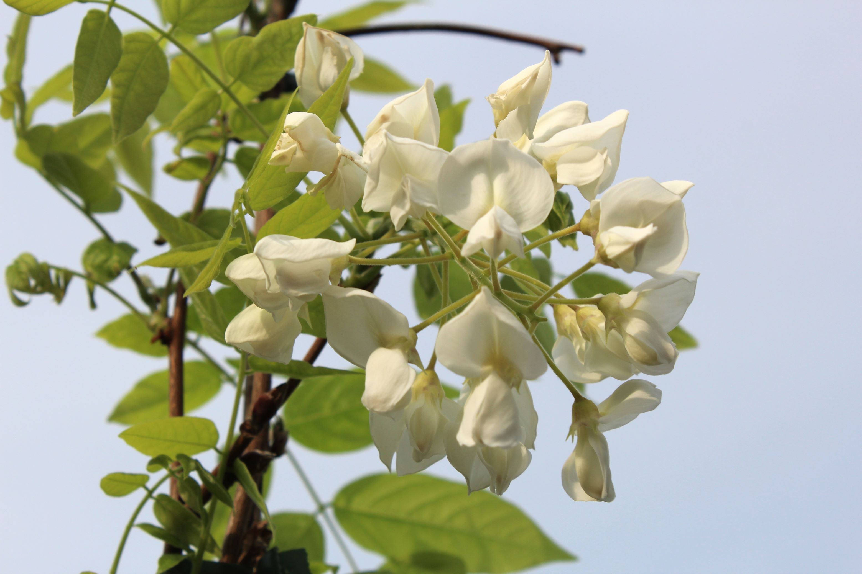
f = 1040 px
Judging from the image, the white wisteria flower at (494, 369) is about 45 mm long.
In camera coordinates, the yellow-green young leaf at (272, 175) has a depth of 335 mm.
The breadth of the white wisteria flower at (494, 369) is about 30 mm.
The real-world width of the yellow-green young leaf at (272, 175) is close to 17 mm.
